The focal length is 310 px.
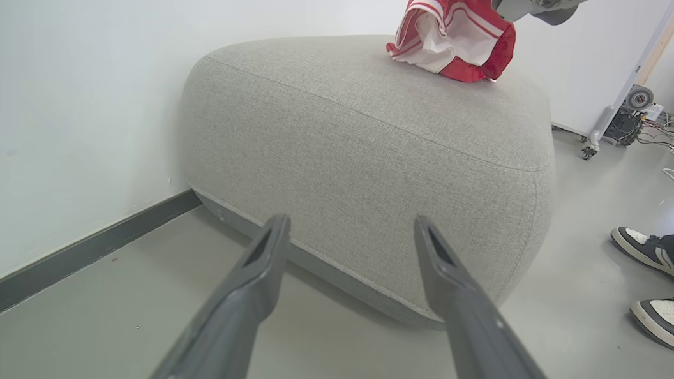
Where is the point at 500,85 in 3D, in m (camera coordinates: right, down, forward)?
(0.260, -0.165, 0.489)

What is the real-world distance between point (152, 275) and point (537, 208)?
547 mm

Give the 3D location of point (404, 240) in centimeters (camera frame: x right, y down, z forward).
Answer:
(8.0, 6.1, 35.8)

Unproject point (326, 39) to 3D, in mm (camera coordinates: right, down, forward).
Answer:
(-18, -274, 585)

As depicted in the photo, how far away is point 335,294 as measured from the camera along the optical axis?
517 millimetres

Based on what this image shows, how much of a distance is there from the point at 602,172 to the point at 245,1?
1.526m

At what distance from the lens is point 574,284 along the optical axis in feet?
2.129

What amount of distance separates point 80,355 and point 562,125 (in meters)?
1.905

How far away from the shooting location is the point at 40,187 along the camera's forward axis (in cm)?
40.0

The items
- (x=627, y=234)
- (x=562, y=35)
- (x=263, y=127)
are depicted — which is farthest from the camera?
(x=562, y=35)

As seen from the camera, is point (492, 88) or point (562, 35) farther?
point (562, 35)

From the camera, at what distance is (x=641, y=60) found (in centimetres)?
125.3

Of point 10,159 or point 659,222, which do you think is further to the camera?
point 659,222

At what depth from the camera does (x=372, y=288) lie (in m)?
0.407

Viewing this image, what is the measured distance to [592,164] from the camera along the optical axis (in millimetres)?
1340

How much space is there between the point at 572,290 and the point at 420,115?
591mm

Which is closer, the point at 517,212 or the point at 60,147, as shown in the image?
the point at 517,212

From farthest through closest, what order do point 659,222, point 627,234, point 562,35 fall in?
point 562,35 > point 659,222 > point 627,234

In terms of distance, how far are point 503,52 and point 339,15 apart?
49.2cm

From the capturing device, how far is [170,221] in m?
0.595

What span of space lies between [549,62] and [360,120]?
1528 mm

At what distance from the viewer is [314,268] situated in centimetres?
46.4

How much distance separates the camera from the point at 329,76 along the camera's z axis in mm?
406
